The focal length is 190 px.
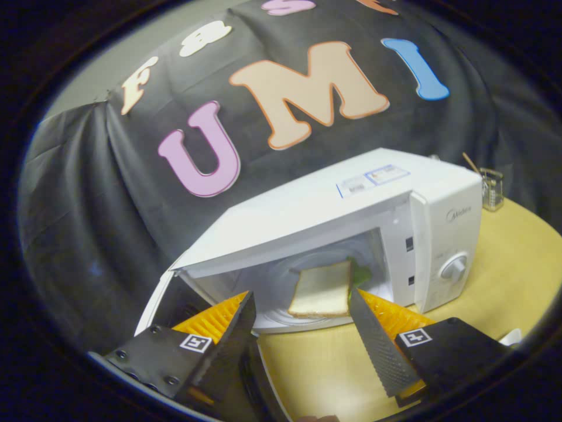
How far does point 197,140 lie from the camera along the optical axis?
0.494 metres

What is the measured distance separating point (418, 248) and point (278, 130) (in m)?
0.426

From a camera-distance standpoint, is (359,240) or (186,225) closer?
(359,240)

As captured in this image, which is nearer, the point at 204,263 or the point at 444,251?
the point at 444,251

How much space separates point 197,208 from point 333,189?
490 mm

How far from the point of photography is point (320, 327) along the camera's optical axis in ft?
0.913

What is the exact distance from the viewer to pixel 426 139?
38.8cm

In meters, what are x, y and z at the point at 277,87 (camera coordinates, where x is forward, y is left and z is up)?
(0.382, 0.018, 0.361)

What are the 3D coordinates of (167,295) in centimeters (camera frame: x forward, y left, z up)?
(18.0, 14.6, -11.7)

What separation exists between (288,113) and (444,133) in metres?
0.486

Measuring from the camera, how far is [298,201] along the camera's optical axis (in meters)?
0.273

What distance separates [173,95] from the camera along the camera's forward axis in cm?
42.9

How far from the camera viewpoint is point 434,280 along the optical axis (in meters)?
0.168

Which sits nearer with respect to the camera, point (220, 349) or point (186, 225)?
point (220, 349)

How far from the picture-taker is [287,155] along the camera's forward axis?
1.549 ft

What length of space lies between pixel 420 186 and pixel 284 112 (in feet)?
1.295

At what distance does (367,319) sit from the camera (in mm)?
93

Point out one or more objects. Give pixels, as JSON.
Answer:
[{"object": "clear glass", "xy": [492, 189]}]
